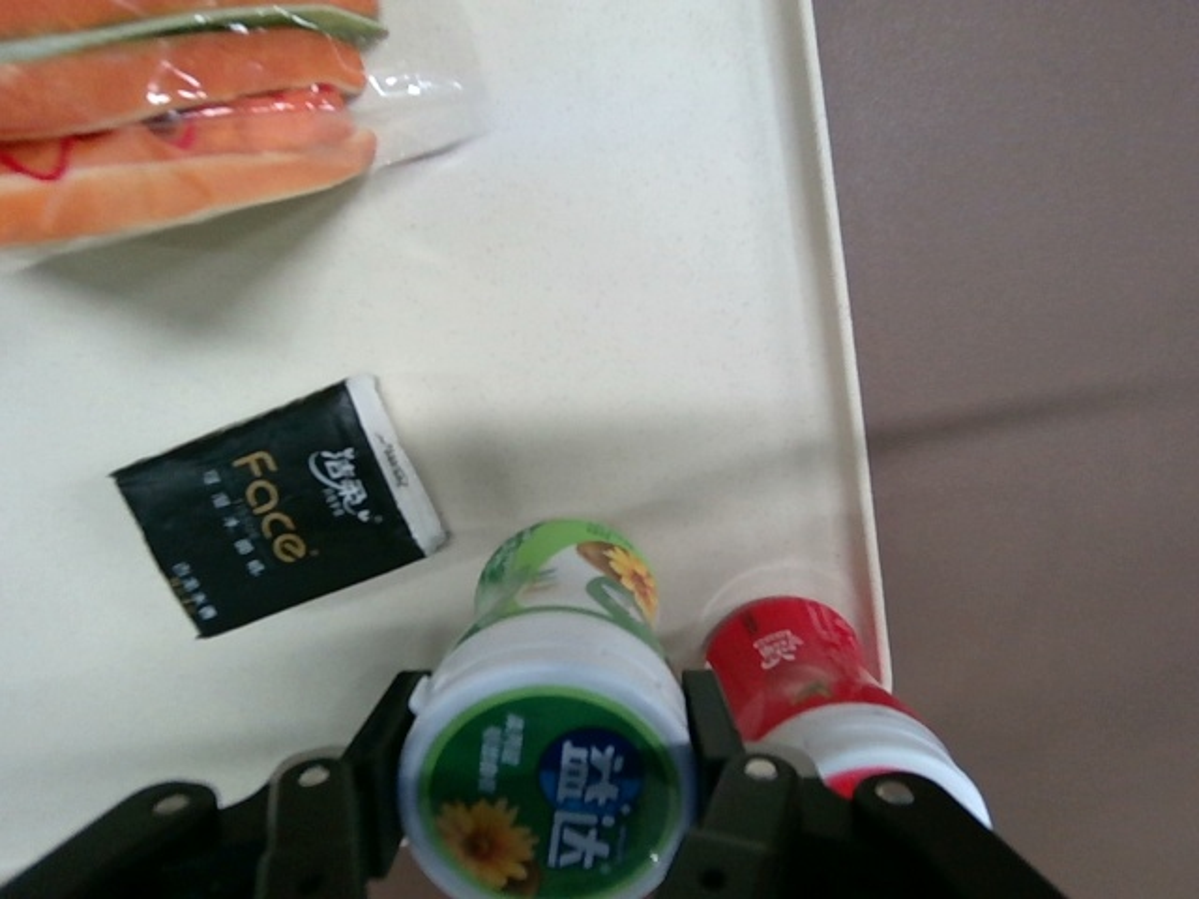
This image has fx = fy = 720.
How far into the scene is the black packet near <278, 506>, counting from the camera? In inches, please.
7.7 in.
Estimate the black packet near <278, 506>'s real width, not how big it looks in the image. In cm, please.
5.2 cm.
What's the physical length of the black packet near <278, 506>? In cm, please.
7.3 cm.
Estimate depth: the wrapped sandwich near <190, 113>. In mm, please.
142 mm.
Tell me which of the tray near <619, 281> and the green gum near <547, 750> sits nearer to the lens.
The green gum.
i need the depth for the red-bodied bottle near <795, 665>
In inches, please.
7.6 in.
